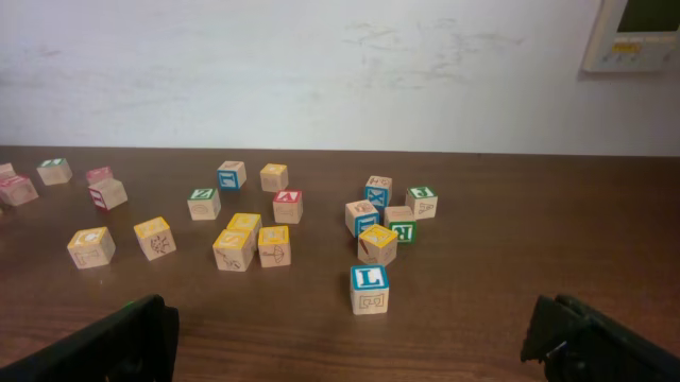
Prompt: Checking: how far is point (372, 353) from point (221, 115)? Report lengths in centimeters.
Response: Straight line: 49.9cm.

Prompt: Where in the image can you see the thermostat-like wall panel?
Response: (635, 31)

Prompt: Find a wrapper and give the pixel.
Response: No wrapper in view, so I can't say.

